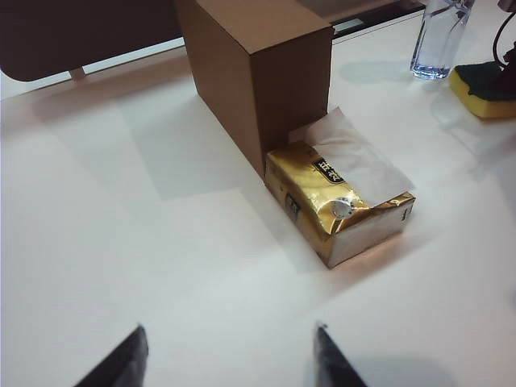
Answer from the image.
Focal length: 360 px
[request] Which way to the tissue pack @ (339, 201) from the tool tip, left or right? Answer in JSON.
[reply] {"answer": "right"}
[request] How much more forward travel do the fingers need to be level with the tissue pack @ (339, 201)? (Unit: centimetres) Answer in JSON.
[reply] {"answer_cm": 23.8}
